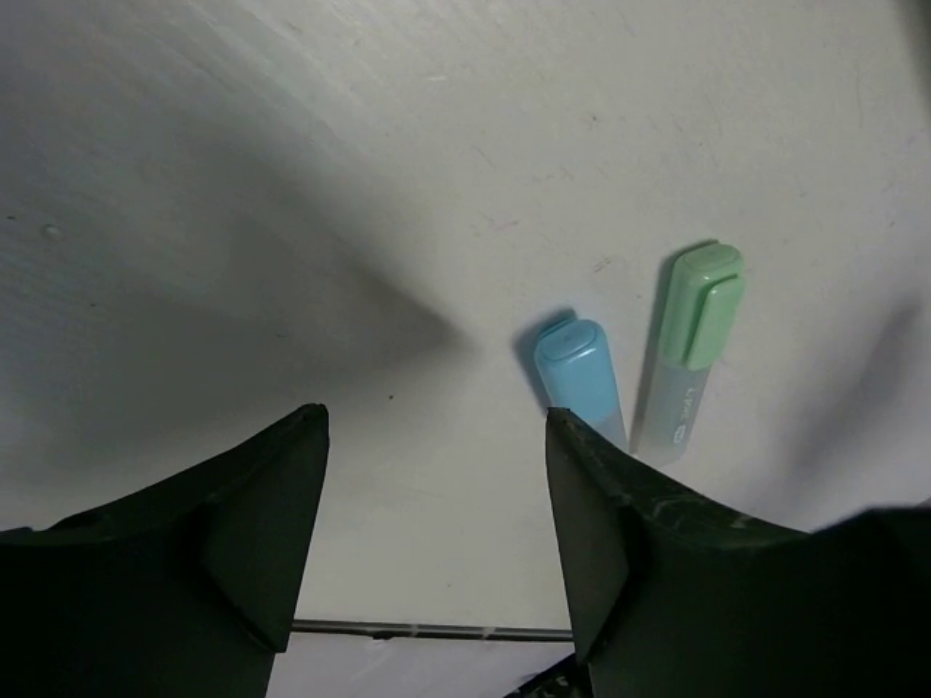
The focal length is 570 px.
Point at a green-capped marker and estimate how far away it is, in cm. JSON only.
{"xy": [696, 342], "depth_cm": 19.9}
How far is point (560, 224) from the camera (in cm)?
16.2
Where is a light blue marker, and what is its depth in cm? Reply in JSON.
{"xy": [578, 378], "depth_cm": 18.4}
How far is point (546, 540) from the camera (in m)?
0.299
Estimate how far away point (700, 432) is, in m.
0.284
